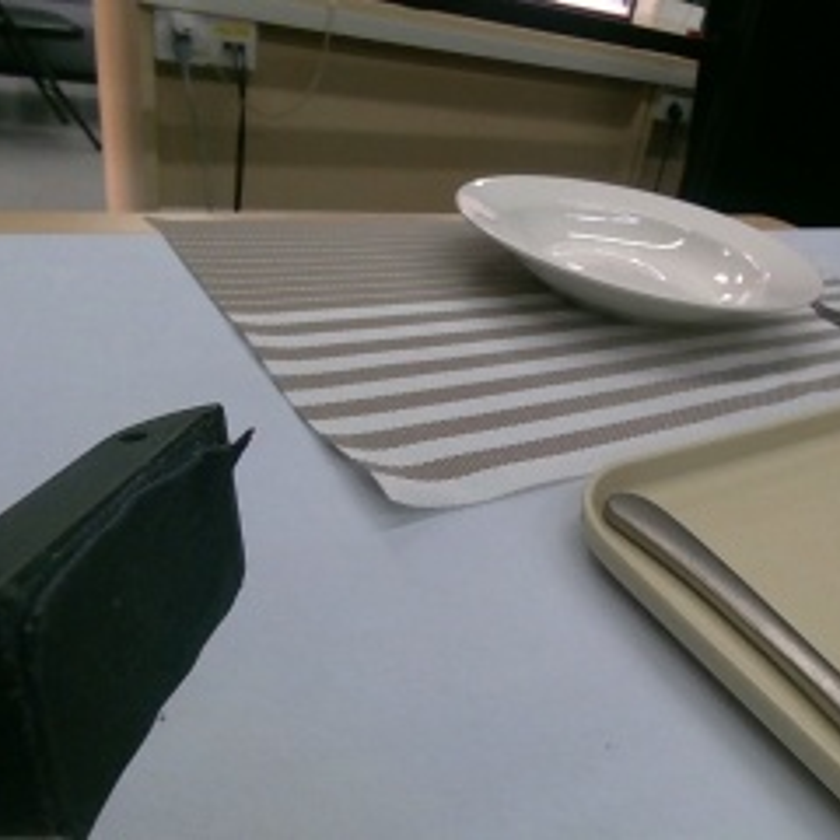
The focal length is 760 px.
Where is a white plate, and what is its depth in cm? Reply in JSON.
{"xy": [659, 260], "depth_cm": 49.4}
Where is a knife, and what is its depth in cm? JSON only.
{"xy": [638, 516], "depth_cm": 24.1}
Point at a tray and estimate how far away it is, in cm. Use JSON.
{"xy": [838, 498], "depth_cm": 28.7}
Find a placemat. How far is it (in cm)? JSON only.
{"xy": [484, 390], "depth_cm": 31.2}
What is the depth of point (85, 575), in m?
0.06
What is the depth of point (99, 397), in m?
0.25
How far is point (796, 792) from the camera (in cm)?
17.3
